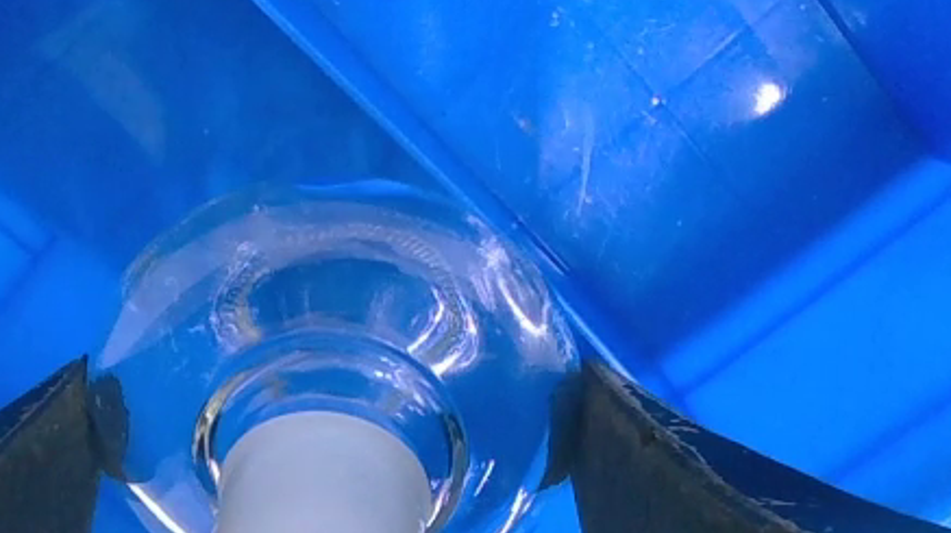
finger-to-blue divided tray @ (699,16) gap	11.2 centimetres
